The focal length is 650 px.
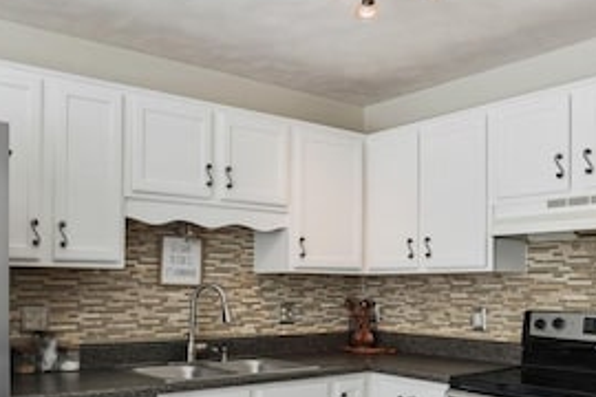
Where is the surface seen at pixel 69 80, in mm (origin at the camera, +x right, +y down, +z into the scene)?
(-930, -469, 2647)

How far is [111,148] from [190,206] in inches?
18.3

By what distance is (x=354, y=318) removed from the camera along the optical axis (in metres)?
3.98

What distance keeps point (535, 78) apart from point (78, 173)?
2255mm

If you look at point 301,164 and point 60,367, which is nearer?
point 60,367

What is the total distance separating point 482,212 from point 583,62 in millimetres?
813

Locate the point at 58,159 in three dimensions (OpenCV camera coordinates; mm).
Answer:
(-959, -151, 2561)

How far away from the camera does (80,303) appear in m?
2.87

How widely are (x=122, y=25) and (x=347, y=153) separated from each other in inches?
54.6

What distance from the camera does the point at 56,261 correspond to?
8.23 feet

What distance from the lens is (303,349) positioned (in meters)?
3.72

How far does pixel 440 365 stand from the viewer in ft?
10.6

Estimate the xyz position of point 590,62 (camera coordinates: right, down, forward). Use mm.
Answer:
(1305, -588, 3282)

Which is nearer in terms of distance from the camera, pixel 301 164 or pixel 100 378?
pixel 100 378

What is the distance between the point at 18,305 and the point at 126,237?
2.07ft

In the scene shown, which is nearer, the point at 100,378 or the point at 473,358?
the point at 100,378

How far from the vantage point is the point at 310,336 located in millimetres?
3788

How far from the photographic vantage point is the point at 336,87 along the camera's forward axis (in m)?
3.87

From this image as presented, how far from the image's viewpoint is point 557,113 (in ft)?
9.91

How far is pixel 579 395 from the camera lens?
239 centimetres

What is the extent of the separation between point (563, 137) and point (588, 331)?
0.85 metres
